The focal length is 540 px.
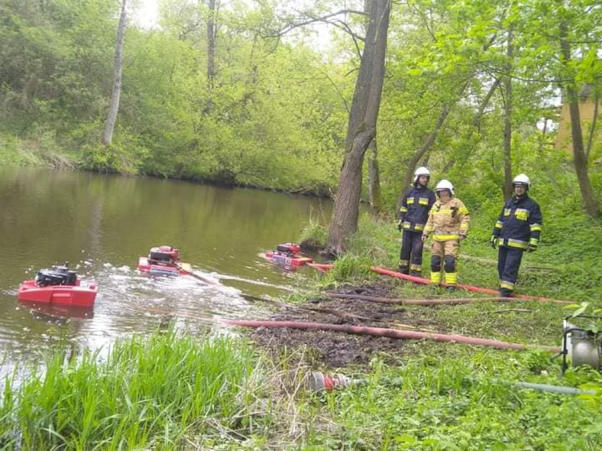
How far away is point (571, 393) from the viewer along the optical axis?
12.8 ft

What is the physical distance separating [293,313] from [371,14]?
8.73 meters

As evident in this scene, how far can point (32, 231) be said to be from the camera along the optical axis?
36.7 feet

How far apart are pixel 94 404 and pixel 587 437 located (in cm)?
285

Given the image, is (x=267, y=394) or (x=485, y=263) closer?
(x=267, y=394)

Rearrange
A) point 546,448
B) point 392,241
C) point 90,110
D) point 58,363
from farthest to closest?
point 90,110 > point 392,241 > point 58,363 > point 546,448

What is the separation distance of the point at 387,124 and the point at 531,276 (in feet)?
41.2

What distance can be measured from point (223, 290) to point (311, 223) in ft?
22.2

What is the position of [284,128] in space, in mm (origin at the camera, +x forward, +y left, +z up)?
(36750, 1094, 6584)

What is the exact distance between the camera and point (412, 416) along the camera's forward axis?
362 centimetres

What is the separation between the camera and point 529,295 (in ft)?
29.6

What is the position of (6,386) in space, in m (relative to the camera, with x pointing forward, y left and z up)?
(3.32, 1.80, -0.99)

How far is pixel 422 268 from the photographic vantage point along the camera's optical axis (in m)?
11.8

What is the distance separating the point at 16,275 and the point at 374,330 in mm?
5269

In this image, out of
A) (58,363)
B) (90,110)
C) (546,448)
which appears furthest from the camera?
(90,110)

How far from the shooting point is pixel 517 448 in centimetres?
299

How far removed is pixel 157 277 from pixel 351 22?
431 inches

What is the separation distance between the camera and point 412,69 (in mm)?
8516

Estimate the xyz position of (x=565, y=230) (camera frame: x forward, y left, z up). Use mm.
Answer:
(14703, -7154, -135)

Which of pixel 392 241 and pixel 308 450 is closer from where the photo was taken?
pixel 308 450

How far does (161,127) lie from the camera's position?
111ft

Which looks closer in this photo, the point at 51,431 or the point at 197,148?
the point at 51,431

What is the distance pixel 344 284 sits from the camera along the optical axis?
980 cm
